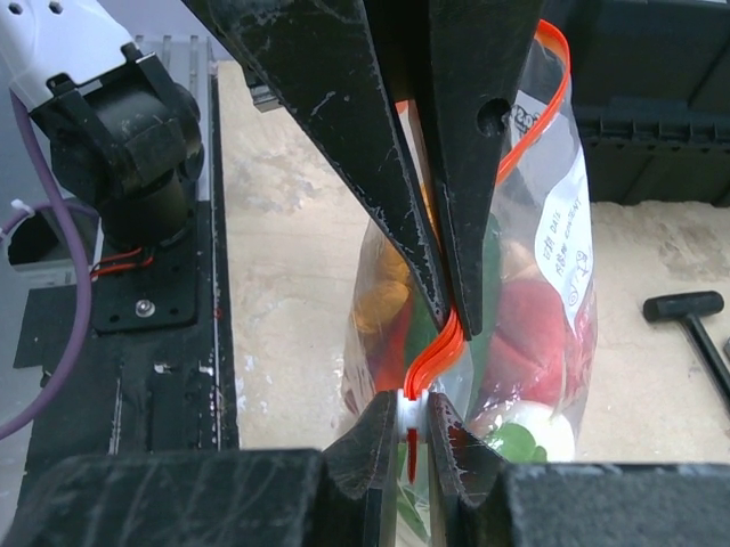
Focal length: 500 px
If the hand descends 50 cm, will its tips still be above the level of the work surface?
No.
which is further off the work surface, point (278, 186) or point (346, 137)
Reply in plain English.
It's point (346, 137).
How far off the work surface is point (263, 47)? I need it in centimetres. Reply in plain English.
It's 30.2 cm up.
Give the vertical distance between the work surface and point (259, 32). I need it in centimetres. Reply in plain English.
It's 30.5 cm up.
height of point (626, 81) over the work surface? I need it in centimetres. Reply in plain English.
It's 14.7 cm up.
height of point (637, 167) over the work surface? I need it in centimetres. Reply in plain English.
It's 6.1 cm up.
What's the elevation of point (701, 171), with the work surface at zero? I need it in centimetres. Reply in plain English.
Its height is 5.7 cm.
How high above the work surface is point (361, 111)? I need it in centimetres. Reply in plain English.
Its height is 28.8 cm.
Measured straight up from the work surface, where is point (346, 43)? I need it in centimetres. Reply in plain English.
Its height is 30.3 cm.
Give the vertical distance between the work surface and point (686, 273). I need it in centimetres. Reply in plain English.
It's 0.0 cm up.
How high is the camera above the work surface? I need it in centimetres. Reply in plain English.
It's 34.6 cm up.
